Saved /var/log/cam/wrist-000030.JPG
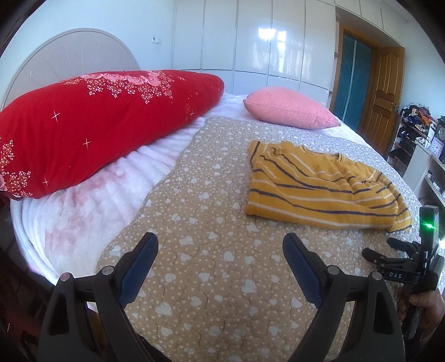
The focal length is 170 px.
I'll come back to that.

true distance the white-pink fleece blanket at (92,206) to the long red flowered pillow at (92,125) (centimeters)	16.3
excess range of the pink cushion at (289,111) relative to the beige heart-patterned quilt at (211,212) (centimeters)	32.2
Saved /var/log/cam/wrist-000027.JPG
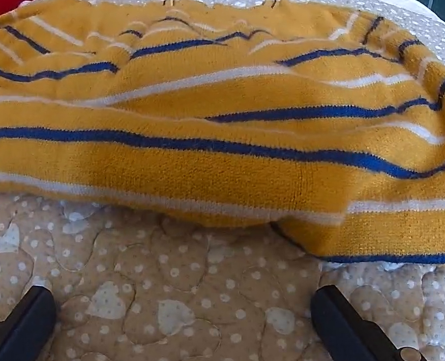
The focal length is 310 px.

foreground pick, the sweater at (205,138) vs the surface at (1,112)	sweater at (205,138)
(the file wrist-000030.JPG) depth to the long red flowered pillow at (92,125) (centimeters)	26.0
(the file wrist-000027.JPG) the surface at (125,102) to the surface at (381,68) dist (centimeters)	13.1
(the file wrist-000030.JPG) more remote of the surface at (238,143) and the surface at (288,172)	surface at (238,143)
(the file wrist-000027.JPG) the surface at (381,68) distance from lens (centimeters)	14.1
